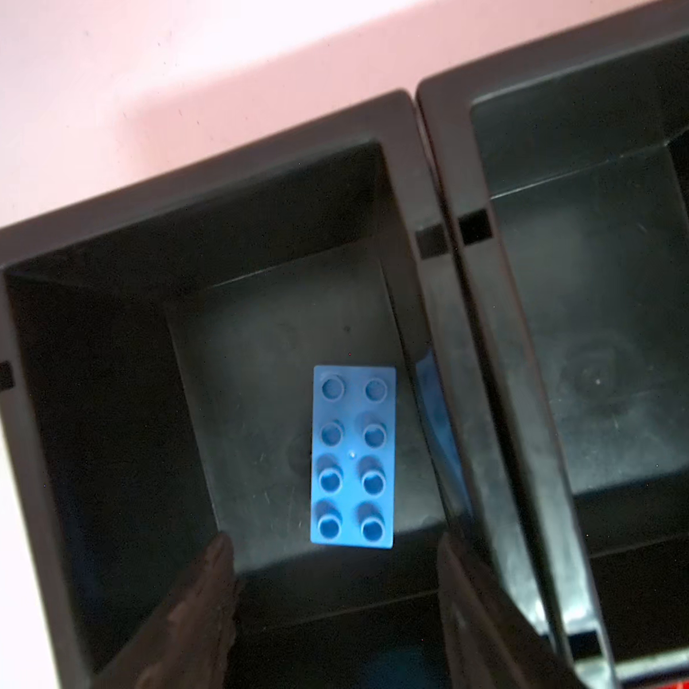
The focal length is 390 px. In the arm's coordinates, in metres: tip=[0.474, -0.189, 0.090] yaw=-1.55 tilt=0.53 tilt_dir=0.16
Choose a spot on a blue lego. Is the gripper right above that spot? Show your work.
Blue lego: at (352, 456)
Going straight down, the gripper lands at: (344, 487)
Offset right in the image: about 0.002 m
Offset up in the image: about 0.011 m
Image right, in the arm's axes = (cos(yaw), sin(yaw)) = (cos(-1.55), sin(-1.55)) = (0.021, -1.000)
Image up, in the arm's axes = (-sin(yaw), cos(yaw)) = (1.000, 0.021)
Move = offset right * image right + offset up * image up = 0.002 * (0.021, -1.000) + 0.011 * (1.000, 0.021) = (0.011, -0.002) m
Goal = tip + move = (0.474, -0.189) + (0.011, -0.002) = (0.485, -0.191) m
Length of the move = sqrt(0.011^2 + (-0.002)^2) = 0.011 m
Lined up (within 0.02 m)? 0.011 < 0.02, so yes
